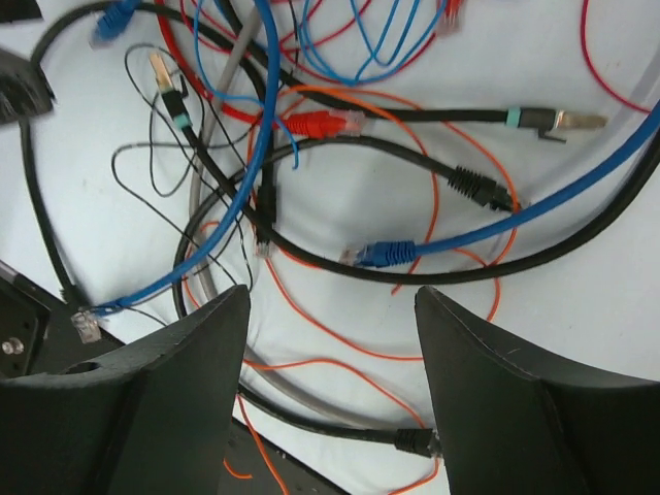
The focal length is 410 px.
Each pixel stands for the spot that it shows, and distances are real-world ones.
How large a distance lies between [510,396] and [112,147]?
0.288 meters

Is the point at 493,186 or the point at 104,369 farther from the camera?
the point at 493,186

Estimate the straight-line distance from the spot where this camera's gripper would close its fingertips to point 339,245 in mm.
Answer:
90

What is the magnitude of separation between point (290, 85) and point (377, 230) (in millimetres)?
95

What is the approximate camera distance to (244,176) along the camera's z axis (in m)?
0.220

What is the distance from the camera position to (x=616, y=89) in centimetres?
18.7

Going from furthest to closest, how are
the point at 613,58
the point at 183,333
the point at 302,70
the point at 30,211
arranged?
the point at 30,211 > the point at 302,70 > the point at 613,58 > the point at 183,333

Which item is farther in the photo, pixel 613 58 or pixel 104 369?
pixel 613 58

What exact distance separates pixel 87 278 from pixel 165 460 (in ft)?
0.877

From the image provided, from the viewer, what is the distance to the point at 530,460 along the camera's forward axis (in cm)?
6.5

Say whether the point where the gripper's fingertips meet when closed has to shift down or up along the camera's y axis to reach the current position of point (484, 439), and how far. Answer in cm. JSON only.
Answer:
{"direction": "down", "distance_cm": 2.3}

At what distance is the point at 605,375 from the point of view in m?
0.070

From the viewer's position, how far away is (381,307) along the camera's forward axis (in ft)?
0.778

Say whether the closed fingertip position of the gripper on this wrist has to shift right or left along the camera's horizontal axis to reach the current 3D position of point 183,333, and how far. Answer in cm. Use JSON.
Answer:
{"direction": "left", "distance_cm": 3.5}

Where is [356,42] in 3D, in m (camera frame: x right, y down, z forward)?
(0.012, -0.112, 0.216)

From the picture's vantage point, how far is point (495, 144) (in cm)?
20.5

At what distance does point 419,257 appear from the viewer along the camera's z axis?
0.223 m

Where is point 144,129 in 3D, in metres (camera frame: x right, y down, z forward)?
(-0.124, -0.079, 0.262)

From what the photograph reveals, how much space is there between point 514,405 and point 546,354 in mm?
22

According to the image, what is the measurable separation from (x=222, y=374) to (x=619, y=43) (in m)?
0.220

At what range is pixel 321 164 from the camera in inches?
9.16

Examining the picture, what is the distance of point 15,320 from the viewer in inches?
12.39

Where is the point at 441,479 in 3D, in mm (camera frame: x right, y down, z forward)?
(65, 140, 244)

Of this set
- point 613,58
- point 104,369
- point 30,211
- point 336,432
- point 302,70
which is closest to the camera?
point 104,369

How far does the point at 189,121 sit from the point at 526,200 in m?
0.190

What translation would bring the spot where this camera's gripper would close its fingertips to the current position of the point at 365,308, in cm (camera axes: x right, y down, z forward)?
(2.0, 1.8, 9.0)

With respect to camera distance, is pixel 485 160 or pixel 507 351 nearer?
pixel 507 351
